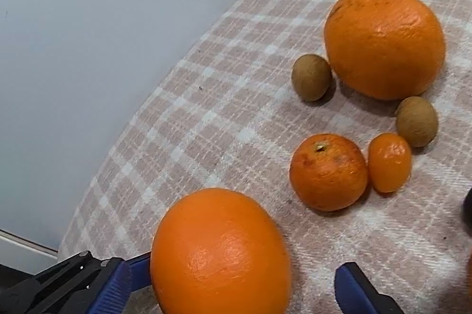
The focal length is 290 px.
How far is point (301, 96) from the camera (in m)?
0.174
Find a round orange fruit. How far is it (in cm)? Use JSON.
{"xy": [326, 169], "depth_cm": 12.2}
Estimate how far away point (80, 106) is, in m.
0.264
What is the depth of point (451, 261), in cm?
9.9
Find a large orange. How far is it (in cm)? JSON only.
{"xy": [221, 263], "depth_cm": 10.8}
